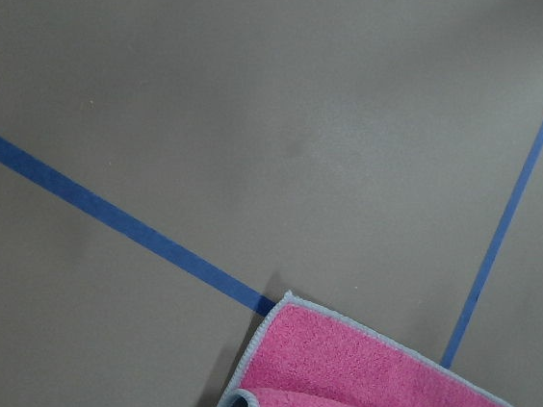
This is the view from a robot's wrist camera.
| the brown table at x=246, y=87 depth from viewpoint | 9.9in |
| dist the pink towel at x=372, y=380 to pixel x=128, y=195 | 7.4in |
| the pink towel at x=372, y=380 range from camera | 11.2in |
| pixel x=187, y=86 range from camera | 9.4in |
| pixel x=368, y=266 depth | 11.3in |
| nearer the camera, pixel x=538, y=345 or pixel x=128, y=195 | pixel x=128, y=195 |
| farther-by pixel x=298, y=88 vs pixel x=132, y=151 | 1.5in |
